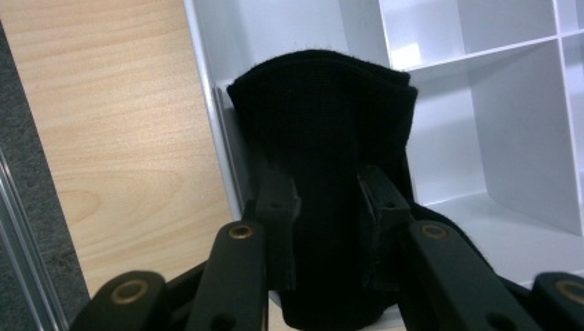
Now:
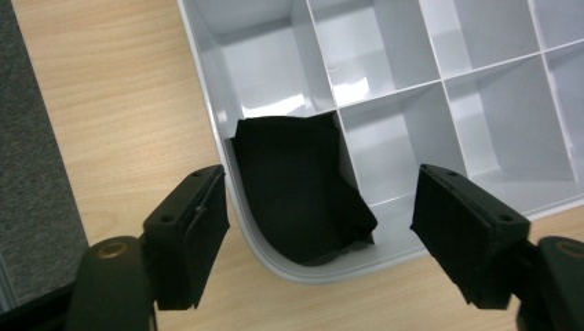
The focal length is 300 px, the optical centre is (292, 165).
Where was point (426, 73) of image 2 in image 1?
[531, 29]
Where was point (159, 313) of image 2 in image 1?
hidden
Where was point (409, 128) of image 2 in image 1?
[478, 110]
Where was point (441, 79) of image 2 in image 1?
[557, 35]
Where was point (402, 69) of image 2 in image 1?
[482, 25]
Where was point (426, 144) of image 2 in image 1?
[504, 131]
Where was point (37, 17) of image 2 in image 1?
out of view
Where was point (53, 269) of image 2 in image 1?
hidden
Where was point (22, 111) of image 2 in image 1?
hidden
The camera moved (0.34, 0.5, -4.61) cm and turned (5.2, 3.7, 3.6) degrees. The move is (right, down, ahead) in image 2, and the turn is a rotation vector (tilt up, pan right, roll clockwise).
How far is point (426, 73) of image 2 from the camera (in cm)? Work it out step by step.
In image 1: (531, 29)
Lens distortion: small
With the camera's turn undone = (531, 29) rotated by (-5.2, -3.7, -3.6) degrees = (486, 53)
Parallax in x = 486 - 426 = 60 px
Pixels from centre = 486 - 292 = 194 px
Depth = (focal length × move right - pixels from centre × move ahead) / parallax = (300 × 0.34 - 194 × (-4.61)) / 60 = (102 - (-894.34)) / 60 = 996.34 / 60 = 16.6 cm
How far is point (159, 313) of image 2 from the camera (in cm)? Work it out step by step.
In image 1: hidden, so can't triangulate
Depth by eye ≈ 20.6 cm
